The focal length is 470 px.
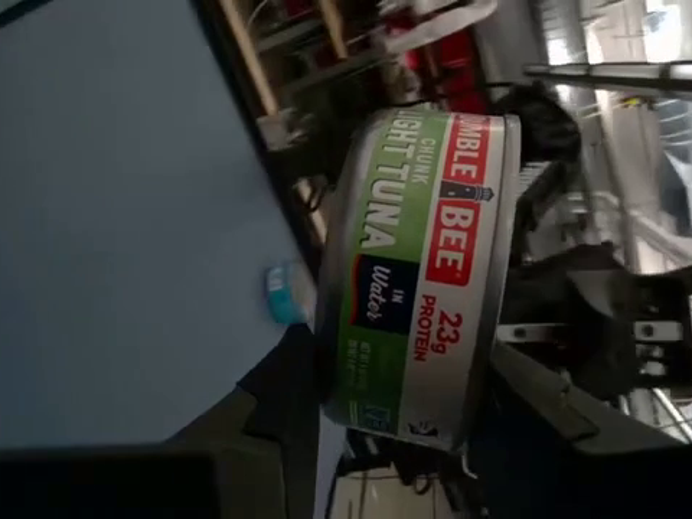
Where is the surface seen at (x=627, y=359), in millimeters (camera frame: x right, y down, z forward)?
(137, 49, 224)

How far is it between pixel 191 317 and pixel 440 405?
1.228 feet

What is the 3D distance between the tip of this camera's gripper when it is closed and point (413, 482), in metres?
0.897

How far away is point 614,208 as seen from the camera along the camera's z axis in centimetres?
425.3

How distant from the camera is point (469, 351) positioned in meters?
0.083

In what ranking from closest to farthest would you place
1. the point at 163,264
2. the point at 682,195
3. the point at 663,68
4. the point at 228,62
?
the point at 163,264, the point at 228,62, the point at 663,68, the point at 682,195

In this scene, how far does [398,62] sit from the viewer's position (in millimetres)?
2783

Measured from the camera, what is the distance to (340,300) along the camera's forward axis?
3.40 inches

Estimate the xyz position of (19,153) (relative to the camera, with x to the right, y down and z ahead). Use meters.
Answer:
(-0.211, -0.069, 0.302)

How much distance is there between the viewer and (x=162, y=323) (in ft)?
1.269

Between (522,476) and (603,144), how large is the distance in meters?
4.788

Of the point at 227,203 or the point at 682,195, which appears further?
the point at 682,195

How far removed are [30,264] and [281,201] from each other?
459mm

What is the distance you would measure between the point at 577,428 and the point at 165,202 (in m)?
0.433

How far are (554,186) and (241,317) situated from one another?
34.6 centimetres

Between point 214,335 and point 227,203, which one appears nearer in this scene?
point 214,335

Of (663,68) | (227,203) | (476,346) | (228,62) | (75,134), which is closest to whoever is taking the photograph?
(476,346)

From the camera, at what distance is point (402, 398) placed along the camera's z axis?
8.8cm

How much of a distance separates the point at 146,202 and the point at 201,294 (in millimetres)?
100

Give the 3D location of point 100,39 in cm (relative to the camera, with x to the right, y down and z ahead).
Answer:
(-21.9, -19.6, 41.6)

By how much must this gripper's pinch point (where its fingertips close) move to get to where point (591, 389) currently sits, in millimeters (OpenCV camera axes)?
(106, 42, 110)

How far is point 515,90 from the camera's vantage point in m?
0.527

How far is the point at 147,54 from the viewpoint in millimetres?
485

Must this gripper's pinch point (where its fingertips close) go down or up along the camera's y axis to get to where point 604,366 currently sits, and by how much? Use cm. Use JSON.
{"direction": "down", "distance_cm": 3.0}

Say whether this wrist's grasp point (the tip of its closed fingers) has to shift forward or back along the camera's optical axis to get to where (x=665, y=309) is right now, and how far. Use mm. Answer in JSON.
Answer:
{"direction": "forward", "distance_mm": 122}

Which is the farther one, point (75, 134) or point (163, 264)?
point (163, 264)

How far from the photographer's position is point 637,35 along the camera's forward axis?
370.2 centimetres
